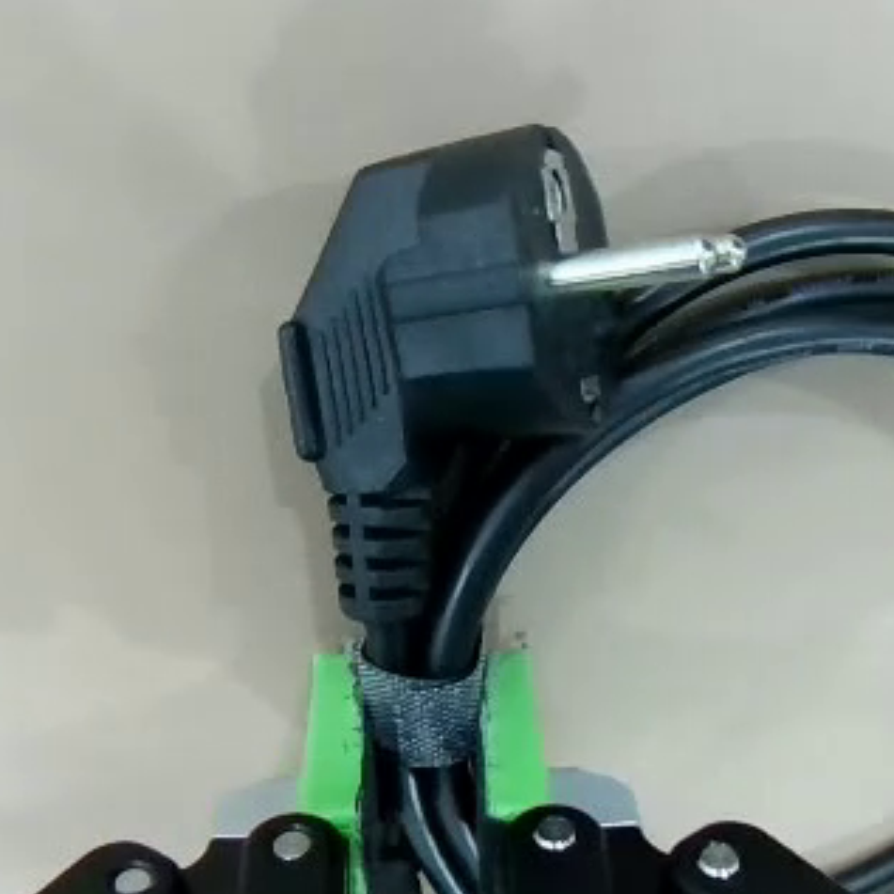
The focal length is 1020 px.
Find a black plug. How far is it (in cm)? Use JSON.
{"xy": [447, 331], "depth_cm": 11.3}
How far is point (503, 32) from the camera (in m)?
0.133
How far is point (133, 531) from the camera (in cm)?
14.8
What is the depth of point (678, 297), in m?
0.140
